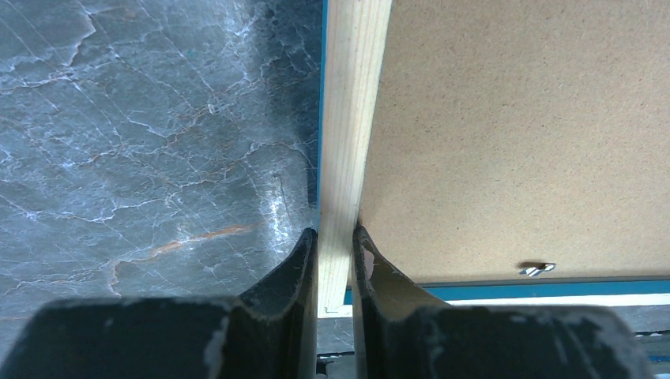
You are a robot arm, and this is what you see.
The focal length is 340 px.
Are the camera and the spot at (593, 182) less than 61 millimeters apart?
nope
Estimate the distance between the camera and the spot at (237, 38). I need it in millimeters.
99 millimeters
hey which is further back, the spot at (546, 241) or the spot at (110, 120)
the spot at (546, 241)
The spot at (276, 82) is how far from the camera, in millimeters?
109 millimeters
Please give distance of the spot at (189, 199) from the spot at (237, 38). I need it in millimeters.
74 millimeters
